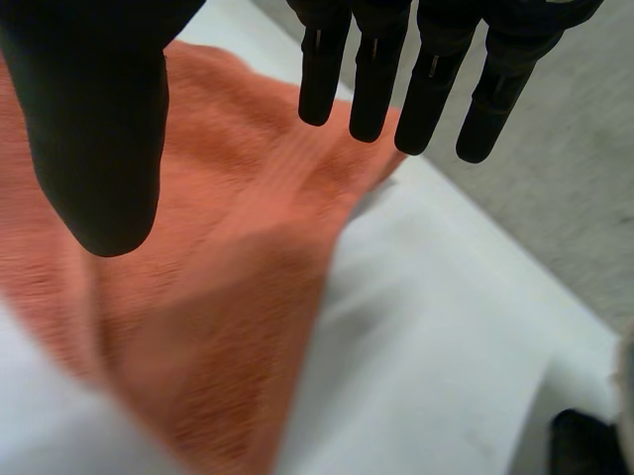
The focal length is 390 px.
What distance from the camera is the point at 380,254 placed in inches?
11.75

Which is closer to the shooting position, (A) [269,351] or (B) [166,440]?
(B) [166,440]

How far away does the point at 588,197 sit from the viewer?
481 millimetres

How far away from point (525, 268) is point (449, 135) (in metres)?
0.219

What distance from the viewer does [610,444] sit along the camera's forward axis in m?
0.226

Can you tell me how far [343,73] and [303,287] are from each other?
52.9 cm

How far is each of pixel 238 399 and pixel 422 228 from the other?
27.4 cm

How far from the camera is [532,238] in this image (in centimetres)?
52.7

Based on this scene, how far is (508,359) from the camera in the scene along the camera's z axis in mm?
291

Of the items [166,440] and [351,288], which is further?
[351,288]

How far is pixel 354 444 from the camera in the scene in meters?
0.169

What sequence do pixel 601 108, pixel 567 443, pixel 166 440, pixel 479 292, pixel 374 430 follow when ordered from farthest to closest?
pixel 601 108
pixel 479 292
pixel 567 443
pixel 374 430
pixel 166 440

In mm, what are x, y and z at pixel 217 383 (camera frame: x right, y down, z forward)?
(-39, 60, 157)

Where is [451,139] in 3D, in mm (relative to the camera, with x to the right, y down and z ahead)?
(201, -139, 568)

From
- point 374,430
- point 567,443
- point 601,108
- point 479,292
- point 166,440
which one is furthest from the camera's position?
point 601,108

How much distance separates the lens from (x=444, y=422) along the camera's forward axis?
0.678 feet

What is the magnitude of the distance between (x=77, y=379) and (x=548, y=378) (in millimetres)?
322

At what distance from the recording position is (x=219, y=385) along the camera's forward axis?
15.7cm

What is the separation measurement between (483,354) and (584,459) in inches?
3.05

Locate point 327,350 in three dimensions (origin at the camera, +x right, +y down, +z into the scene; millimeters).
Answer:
(7, 59, 199)

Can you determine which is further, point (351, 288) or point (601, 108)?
point (601, 108)

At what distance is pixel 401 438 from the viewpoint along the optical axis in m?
0.184

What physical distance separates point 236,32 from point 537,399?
53.2 cm
